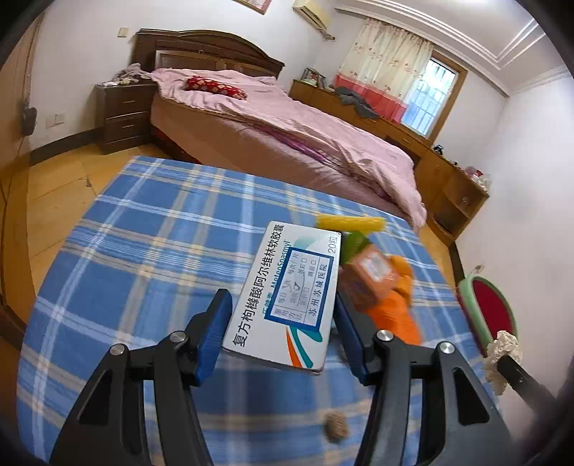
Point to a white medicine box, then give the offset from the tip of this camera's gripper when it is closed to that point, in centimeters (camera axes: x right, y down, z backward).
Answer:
(291,283), offset (0.4, -1.0, 1.4)

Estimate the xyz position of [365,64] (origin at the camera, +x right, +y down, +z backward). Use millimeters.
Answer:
(1269, -2699, -2486)

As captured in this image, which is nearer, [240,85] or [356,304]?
[356,304]

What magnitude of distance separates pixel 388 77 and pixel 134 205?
144.43 inches

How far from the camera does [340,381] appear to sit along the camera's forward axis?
0.490 feet

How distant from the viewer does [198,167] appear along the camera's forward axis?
12.50 inches

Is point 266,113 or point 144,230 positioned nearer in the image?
point 144,230

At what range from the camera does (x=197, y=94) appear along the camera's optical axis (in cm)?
111.0

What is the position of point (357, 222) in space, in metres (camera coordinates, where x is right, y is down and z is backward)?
(0.080, -0.016, -0.232)

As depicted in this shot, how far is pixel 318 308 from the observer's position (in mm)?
106

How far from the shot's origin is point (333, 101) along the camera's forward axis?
2.783m

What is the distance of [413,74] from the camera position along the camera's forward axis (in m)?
2.159

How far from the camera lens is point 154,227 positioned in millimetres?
203

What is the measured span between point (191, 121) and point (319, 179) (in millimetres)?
842

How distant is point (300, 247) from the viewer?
13.3 centimetres

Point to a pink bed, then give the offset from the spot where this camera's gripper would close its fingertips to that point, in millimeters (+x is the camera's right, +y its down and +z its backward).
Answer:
(287, 125), offset (16, -562, -821)

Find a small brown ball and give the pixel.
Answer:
[337,427]

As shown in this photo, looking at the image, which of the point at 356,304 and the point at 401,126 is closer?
the point at 356,304

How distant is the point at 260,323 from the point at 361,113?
3317 mm

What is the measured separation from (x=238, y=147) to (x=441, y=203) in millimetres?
2516

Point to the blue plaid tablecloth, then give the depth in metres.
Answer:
[144,251], 0.178 metres

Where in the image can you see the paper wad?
(502, 348)
